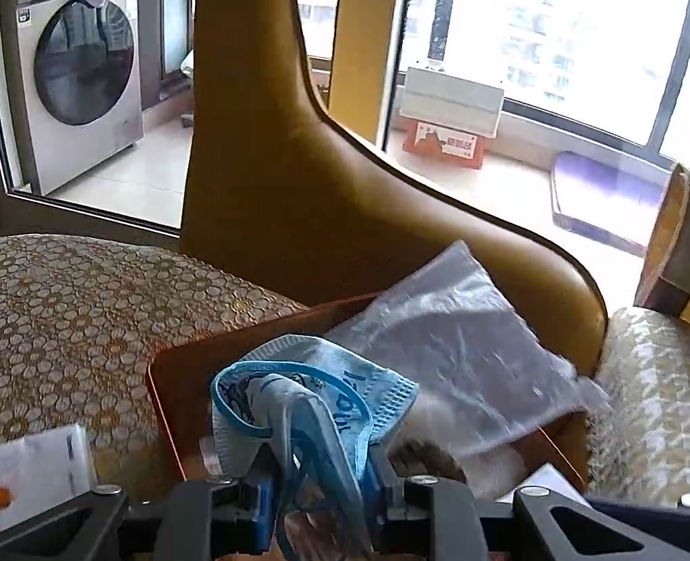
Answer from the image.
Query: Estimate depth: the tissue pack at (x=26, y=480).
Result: ~22.8cm
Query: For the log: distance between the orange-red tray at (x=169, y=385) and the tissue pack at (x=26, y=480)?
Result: ~10.4cm
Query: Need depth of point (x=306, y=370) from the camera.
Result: ~14.7cm
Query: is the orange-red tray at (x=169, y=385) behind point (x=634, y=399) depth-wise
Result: nope
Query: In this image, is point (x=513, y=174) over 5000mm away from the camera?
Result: nope
